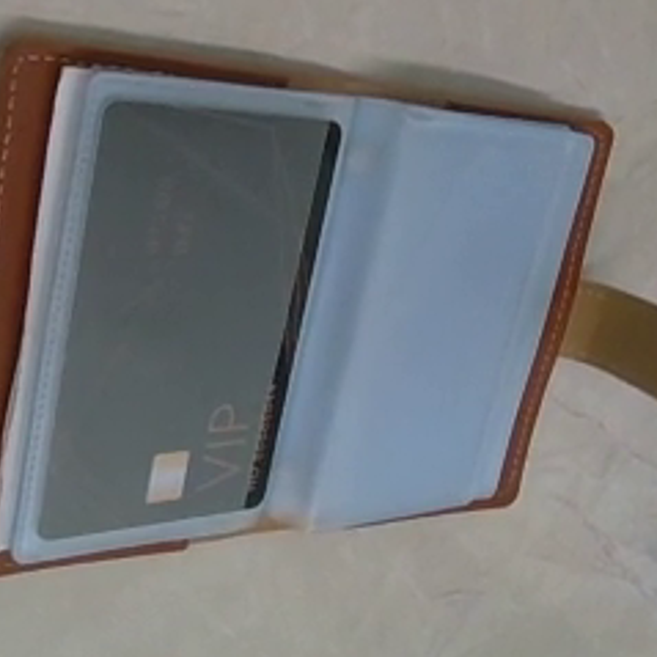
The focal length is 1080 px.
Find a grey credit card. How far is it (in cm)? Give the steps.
Location: (204, 218)
Opposite edges: (157, 524), (223, 112)
Size in the image = sqrt((223 - 157)^2 + (524 - 112)^2) = 417 px
True size ≈ 8.5 cm
Distance from the camera = focal length * true size / size in the image = 1080 * 8.5 / 417 = 22.0 cm
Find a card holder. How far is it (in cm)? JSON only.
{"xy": [460, 204], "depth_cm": 23.7}
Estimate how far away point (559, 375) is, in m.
0.291
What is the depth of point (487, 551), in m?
0.300
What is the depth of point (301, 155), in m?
0.210
